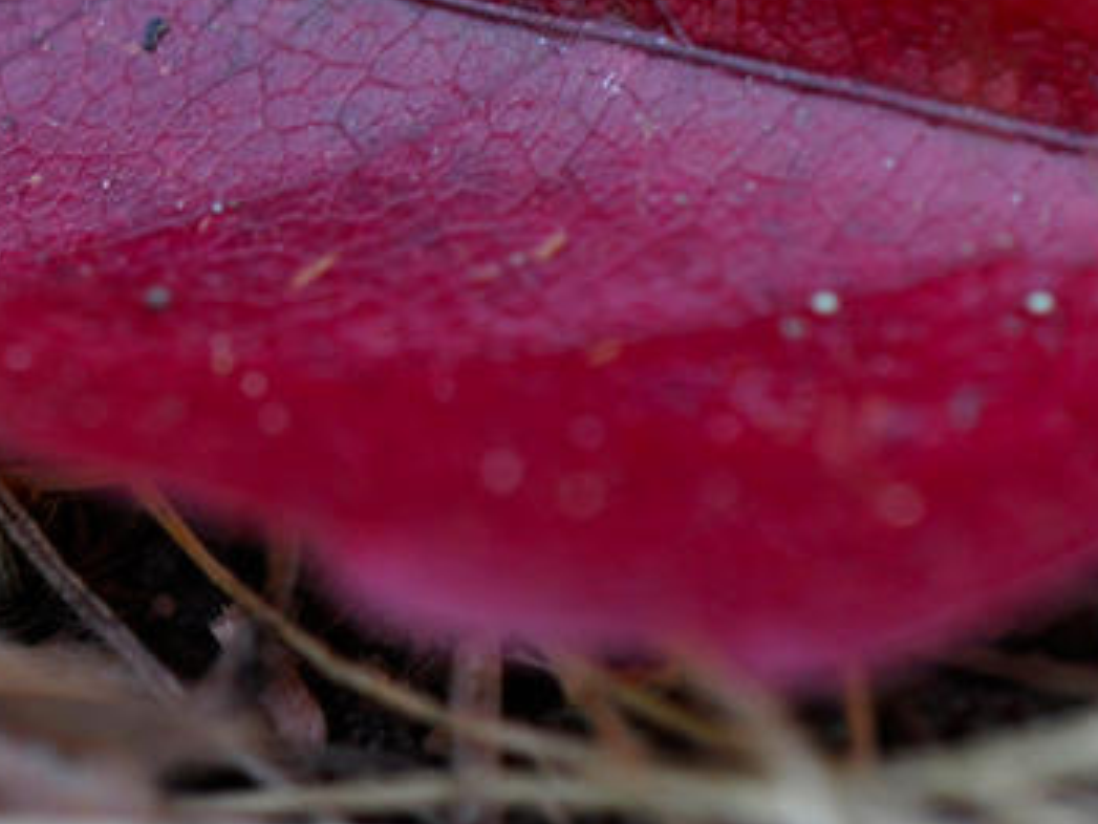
depth to the thin stick at x=347, y=665 (m)	0.089
the thin stick at x=347, y=665 to the spot at pixel x=454, y=322 straight line (m)	0.012
distance camera to the spot at pixel x=42, y=14 (m)	0.090
distance from the spot at pixel x=42, y=14 to the spot at pixel x=913, y=212 (m)	0.022
sensor-to-spot at pixel x=454, y=322 distance (m)	0.081
the spot at pixel x=769, y=536 depth from viewpoint (m)	0.076
the spot at pixel x=913, y=212 depth (m)	0.084
